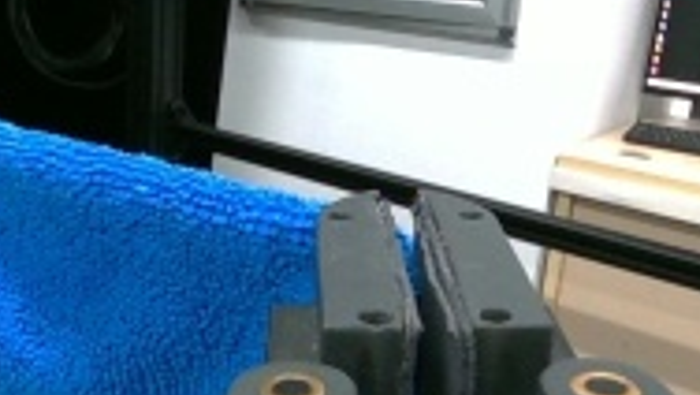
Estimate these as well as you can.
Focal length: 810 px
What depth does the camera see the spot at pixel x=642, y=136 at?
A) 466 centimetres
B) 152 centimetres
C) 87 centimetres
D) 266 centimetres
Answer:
B
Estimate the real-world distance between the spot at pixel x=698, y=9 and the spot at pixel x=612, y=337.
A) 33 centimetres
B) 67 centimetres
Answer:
B
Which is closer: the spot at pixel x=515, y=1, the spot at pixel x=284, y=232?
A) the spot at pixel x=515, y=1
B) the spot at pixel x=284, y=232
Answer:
B
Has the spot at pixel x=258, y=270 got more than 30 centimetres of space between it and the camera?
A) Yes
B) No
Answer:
B
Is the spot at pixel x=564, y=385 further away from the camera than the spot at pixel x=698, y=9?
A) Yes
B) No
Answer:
B
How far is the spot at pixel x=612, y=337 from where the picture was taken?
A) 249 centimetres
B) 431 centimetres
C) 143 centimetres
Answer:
C
